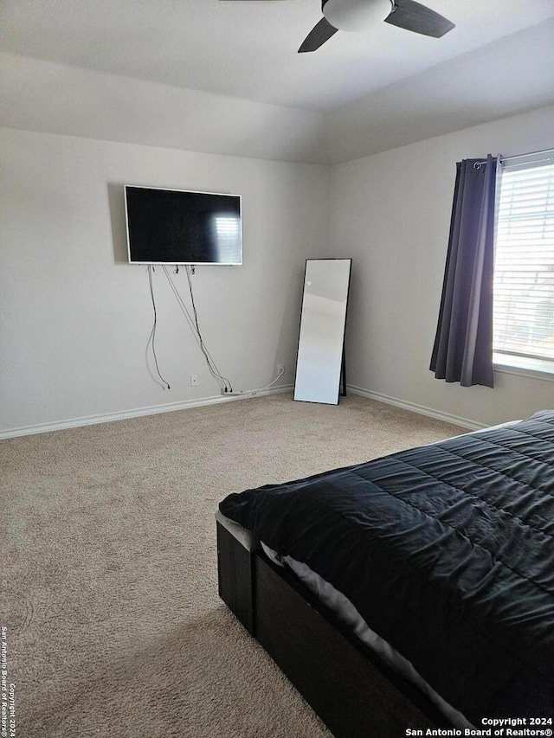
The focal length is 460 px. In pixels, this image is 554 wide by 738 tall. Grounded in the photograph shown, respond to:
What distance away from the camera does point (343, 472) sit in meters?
1.73

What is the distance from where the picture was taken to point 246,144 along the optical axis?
13.8 ft

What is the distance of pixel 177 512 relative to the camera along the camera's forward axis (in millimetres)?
2650

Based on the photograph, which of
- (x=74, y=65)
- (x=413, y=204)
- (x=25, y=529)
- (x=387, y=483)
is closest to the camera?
(x=387, y=483)

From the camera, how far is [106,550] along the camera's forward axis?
231cm

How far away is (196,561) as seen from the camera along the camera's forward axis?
2225 mm

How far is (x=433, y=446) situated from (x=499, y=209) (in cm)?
244

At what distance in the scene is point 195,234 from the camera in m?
4.19

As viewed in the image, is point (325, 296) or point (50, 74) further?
point (325, 296)

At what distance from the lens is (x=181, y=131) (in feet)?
12.6

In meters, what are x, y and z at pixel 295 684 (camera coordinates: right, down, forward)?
(0.06, 1.04, 1.51)

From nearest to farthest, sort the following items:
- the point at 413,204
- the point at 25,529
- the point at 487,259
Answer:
the point at 25,529
the point at 487,259
the point at 413,204

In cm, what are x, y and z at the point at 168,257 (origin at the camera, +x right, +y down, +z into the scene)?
(-96, -99, 408)

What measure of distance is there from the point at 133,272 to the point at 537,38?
3280mm

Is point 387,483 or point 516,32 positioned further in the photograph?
point 516,32

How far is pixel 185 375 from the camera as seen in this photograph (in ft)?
14.9

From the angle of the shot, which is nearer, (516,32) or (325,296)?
(516,32)

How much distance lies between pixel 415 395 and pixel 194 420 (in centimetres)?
210

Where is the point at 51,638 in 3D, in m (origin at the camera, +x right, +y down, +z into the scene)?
(-0.86, 1.03, 1.77)

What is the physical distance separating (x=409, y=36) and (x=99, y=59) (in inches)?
73.9

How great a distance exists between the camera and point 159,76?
10.3 ft

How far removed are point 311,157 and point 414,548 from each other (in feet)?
14.4

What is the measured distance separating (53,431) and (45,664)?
2568mm
